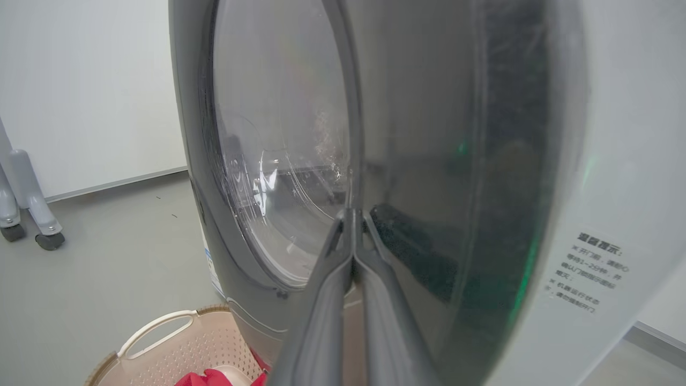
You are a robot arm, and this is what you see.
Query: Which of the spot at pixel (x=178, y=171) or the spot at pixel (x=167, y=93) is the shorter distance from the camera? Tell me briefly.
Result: The closer one is the spot at pixel (x=167, y=93).
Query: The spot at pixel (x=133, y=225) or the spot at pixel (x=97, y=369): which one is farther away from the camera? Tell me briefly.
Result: The spot at pixel (x=133, y=225) is the farther one.
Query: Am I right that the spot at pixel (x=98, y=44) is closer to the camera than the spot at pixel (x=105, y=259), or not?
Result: no
